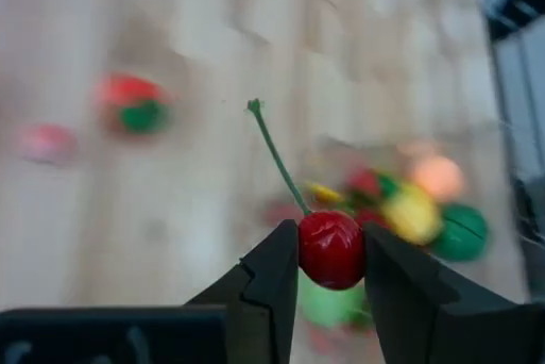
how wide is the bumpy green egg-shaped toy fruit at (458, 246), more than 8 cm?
no
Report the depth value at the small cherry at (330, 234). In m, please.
Close to 0.095 m.
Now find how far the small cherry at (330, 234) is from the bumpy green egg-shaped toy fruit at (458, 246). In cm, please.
That's roughly 28.7 cm.
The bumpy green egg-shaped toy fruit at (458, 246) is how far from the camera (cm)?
Close to 33.4 cm.
